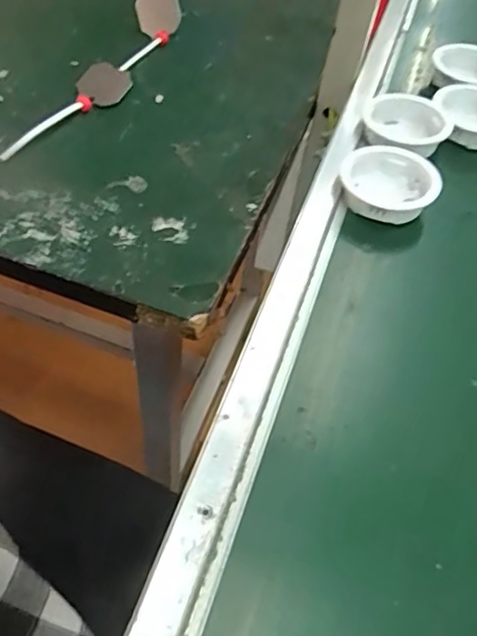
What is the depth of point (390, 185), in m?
0.412
